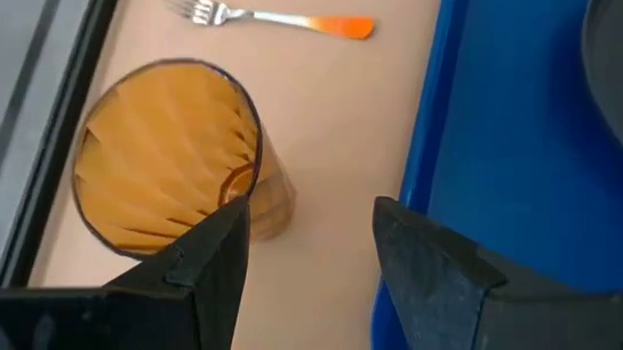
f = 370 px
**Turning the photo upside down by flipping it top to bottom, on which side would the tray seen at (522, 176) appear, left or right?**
right

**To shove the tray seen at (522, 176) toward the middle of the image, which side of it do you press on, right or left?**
right

